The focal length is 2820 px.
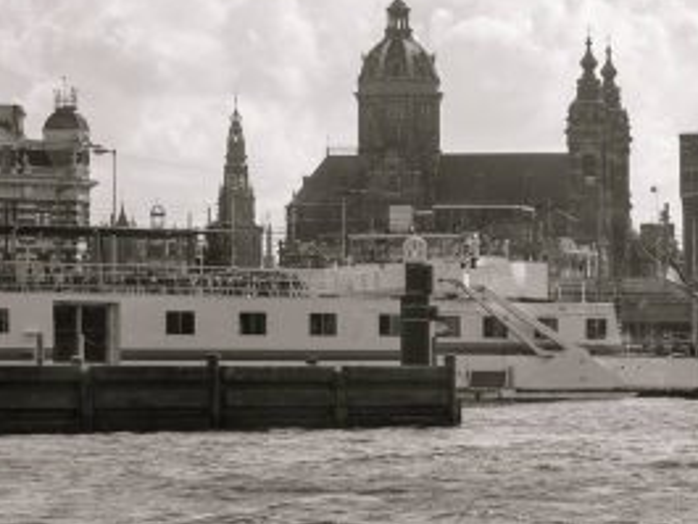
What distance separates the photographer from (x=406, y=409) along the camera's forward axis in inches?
2906

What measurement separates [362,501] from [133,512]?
419 cm

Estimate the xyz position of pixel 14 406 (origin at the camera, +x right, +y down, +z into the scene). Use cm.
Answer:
(-793, 345, 6758)

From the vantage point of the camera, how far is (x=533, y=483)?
48741 millimetres

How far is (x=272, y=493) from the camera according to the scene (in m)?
46.2

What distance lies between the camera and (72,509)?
4236cm

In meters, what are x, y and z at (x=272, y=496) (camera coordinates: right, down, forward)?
(-1.23, 3.78, 45.50)

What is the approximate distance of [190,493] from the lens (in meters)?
46.1

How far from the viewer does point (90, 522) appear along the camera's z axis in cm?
3982

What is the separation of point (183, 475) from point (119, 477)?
1442 millimetres

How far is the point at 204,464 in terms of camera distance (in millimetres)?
54733

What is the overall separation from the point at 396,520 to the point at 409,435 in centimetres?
2863

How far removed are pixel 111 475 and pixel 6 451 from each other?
9153mm

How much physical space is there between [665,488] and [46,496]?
1022cm

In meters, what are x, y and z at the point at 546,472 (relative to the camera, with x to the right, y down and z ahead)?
(3.66, 3.91, 52.06)

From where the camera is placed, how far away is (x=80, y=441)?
64315mm

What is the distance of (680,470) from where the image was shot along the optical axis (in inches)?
2078
